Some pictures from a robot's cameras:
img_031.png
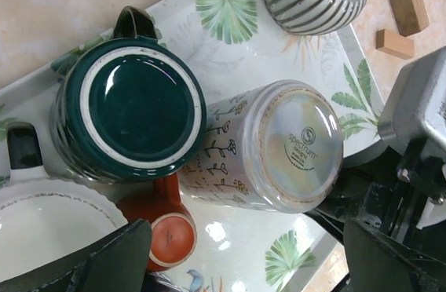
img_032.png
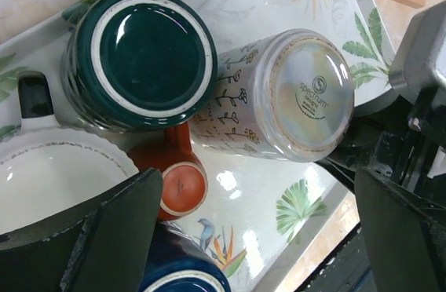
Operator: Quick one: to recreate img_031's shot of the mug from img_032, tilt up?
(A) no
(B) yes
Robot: B
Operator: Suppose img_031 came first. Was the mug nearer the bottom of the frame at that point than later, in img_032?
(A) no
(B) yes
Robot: B
